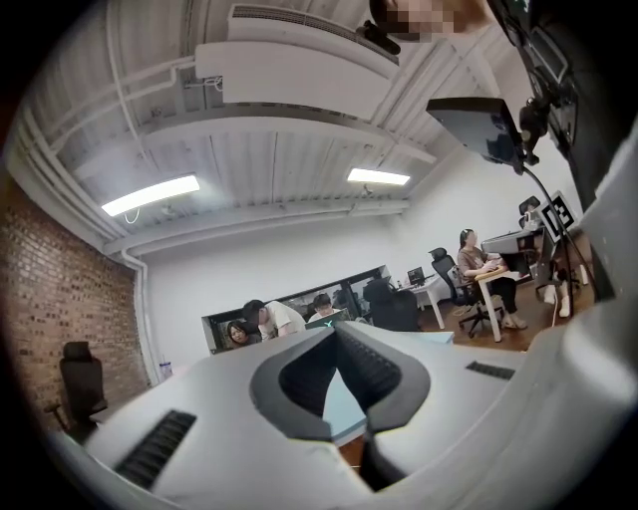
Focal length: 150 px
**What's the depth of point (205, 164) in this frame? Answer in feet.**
Roughly 4.2 feet

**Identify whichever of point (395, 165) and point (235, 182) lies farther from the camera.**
Point (395, 165)

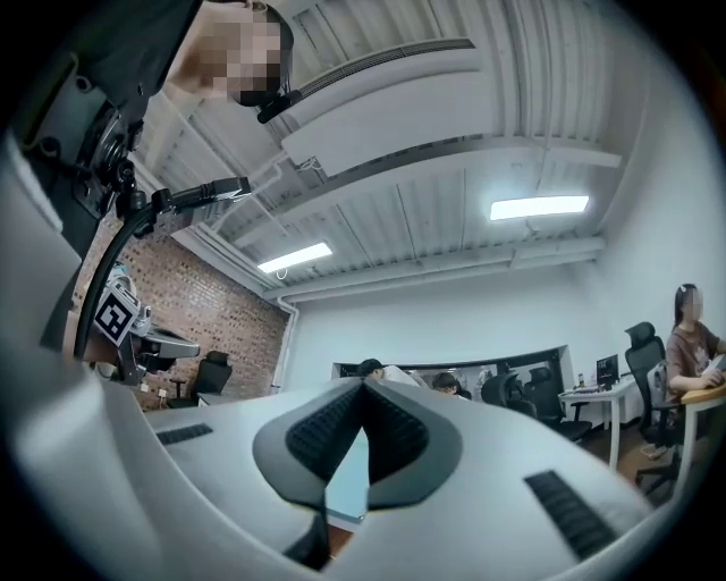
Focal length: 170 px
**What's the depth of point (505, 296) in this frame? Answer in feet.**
Roughly 6.4 feet

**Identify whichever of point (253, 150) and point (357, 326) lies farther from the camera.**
Point (357, 326)

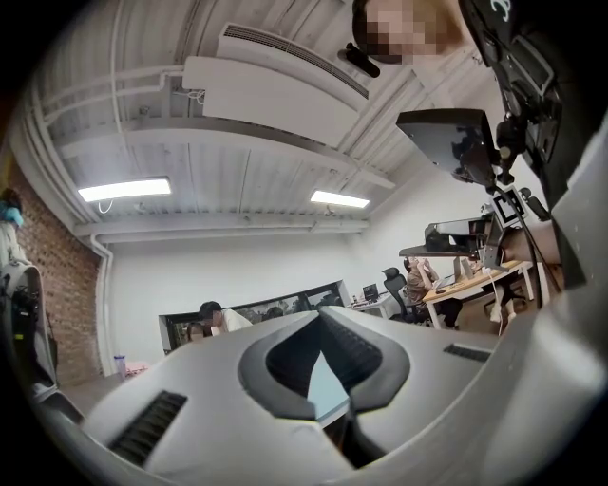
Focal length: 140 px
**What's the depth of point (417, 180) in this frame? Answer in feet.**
Roughly 7.2 feet

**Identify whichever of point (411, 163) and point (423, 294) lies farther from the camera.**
Point (411, 163)

